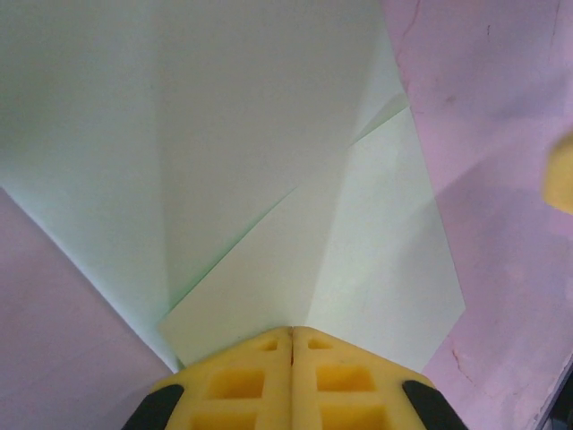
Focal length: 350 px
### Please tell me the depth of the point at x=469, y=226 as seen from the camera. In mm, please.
about 145 millimeters

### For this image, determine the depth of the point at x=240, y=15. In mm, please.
about 75 millimeters

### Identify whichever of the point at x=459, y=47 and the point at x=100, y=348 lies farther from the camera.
the point at x=459, y=47

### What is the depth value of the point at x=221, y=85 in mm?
about 75 millimeters

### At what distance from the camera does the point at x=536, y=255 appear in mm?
about 193 millimeters

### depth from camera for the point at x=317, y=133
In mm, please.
about 92 millimeters

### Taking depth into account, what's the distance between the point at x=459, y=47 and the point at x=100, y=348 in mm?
about 141 millimeters

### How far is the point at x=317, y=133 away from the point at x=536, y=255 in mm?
about 171 millimeters

